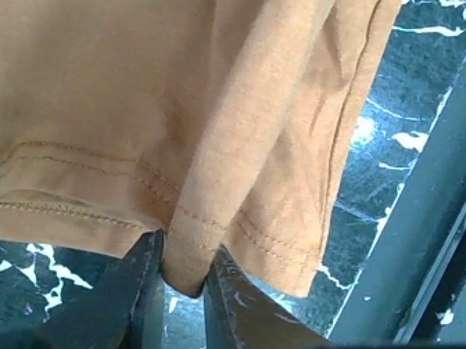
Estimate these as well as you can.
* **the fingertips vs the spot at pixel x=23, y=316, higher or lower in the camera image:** Higher.
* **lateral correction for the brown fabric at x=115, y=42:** Left.
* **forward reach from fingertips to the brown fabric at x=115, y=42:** 6 centimeters.
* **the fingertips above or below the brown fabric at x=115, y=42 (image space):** Below.
